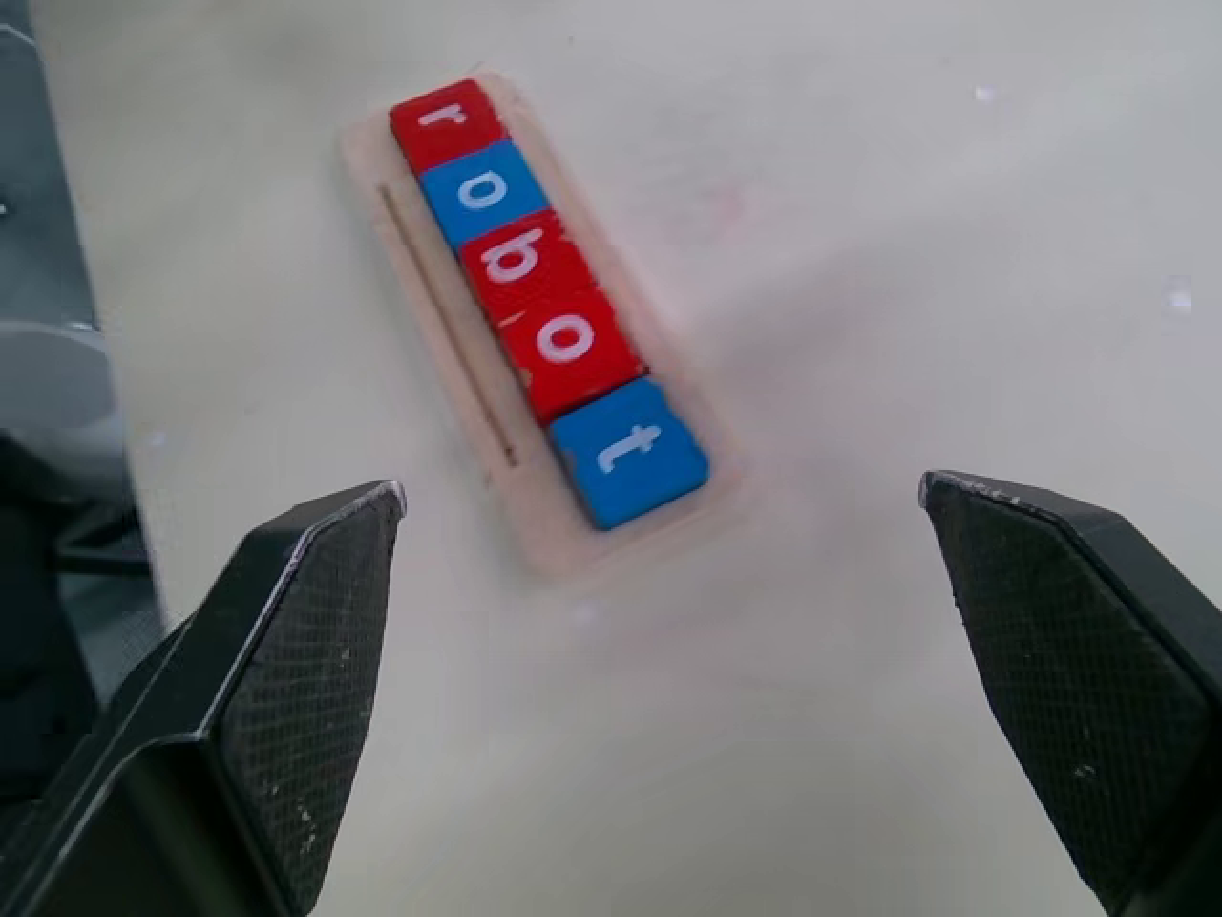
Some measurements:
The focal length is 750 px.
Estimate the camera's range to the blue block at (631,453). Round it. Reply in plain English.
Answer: About 7 inches from the camera.
